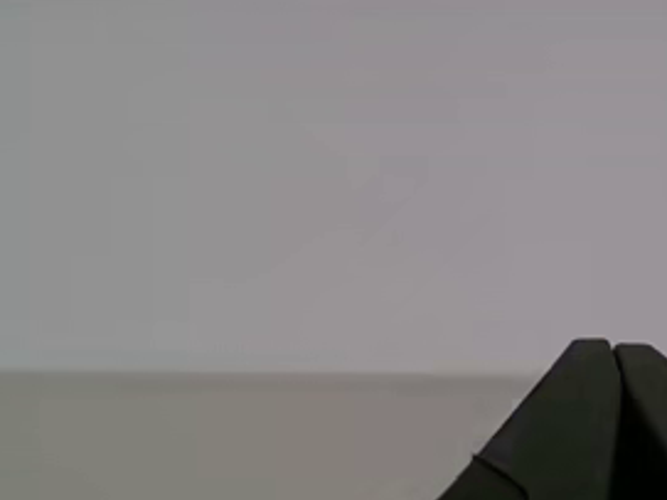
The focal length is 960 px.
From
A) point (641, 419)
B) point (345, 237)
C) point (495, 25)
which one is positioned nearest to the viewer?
point (641, 419)

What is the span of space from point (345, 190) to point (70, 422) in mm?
211

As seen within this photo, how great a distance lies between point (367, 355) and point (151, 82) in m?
0.213

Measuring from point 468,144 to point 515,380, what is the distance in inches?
6.14

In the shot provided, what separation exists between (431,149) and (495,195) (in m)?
0.047

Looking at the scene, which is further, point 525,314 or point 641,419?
point 525,314

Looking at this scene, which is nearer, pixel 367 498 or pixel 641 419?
pixel 641 419

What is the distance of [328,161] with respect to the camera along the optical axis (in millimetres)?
560

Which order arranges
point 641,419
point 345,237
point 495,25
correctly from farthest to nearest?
point 345,237 → point 495,25 → point 641,419

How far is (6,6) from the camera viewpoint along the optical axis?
1.800 feet

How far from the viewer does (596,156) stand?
1.724 feet

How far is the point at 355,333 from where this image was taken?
2.034 feet

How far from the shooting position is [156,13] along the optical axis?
53.4 cm

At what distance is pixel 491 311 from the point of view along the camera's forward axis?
1.945 feet

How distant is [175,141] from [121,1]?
0.083 metres

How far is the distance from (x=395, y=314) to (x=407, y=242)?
0.176 ft

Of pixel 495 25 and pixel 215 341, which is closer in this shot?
pixel 495 25

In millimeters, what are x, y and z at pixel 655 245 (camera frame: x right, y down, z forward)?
(190, -2, 547)

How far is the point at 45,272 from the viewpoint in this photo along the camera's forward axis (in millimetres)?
634

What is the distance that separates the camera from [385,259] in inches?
23.12

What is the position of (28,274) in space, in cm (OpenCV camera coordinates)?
(-18.4, 1.4, 63.7)

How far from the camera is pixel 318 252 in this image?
1.943 ft

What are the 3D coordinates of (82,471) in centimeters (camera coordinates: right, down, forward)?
(-13.4, 12.1, 56.5)
